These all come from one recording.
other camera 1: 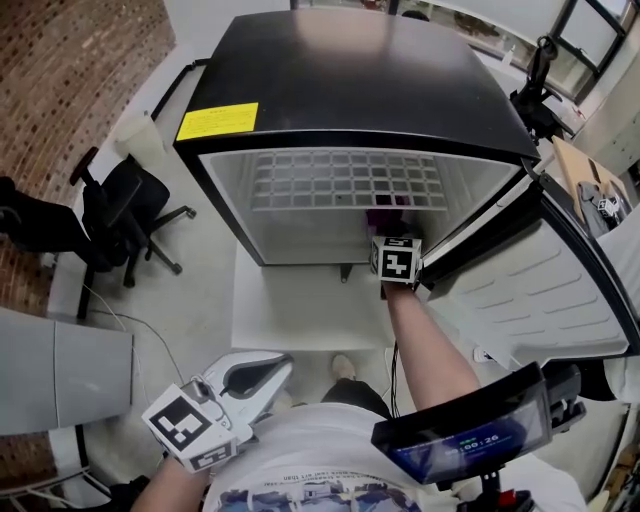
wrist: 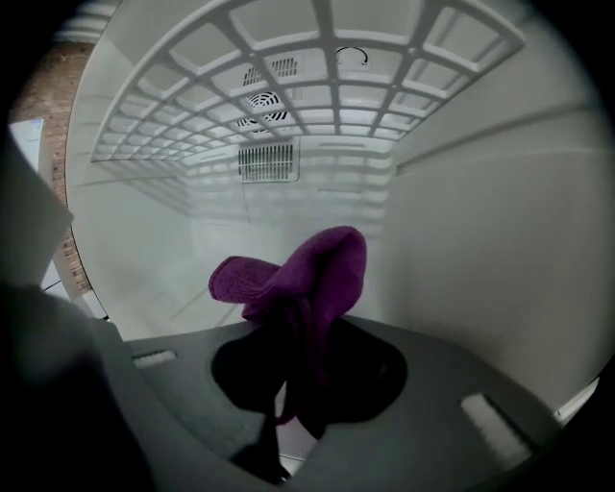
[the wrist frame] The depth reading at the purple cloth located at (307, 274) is 0.07 m.
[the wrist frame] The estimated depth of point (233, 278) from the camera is 0.07 m.
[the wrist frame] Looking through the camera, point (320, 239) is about 0.08 m away.
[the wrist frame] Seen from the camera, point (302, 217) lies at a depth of 0.19 m.
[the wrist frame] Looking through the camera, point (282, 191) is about 0.18 m away.
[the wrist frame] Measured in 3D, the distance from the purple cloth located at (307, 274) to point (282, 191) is 0.15 m.
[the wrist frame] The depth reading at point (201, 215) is 0.22 m.
